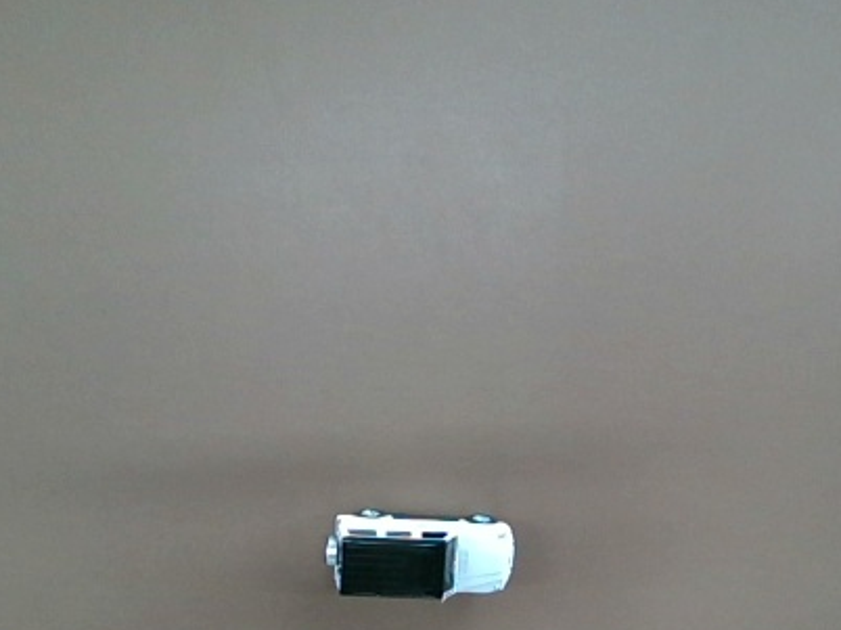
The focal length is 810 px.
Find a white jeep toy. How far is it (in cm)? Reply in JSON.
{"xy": [379, 553], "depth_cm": 54.4}
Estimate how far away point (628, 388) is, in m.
0.579
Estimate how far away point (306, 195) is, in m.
0.548
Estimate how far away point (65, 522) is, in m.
0.583
